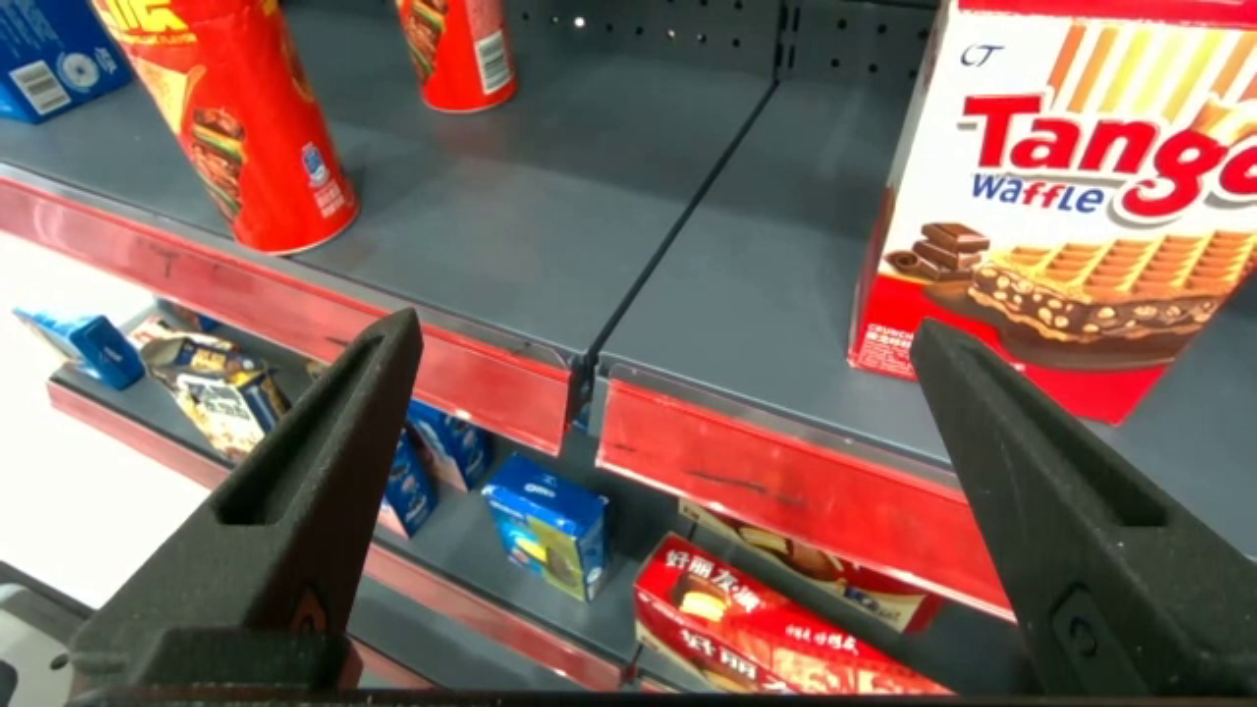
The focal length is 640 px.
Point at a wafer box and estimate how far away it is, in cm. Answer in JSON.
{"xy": [1061, 197], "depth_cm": 19.3}
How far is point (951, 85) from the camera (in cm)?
18.4
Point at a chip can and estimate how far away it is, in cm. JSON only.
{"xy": [236, 118], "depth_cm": 29.6}
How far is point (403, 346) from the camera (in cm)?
11.0
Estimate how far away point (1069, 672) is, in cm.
7.8
